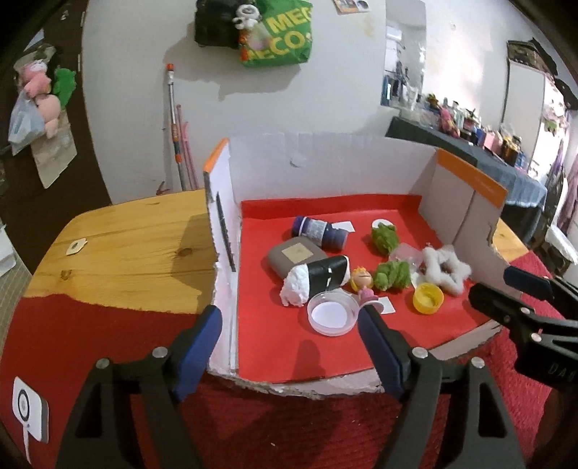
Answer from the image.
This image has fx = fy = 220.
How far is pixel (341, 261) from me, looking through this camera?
approx. 0.179 m
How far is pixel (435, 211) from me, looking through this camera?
approx. 0.265 m
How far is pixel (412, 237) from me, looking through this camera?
approx. 0.255 m
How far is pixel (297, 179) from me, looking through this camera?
approx. 0.254 m
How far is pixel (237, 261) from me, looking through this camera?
approx. 0.225 m
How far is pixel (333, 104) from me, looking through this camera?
approx. 1.002 m
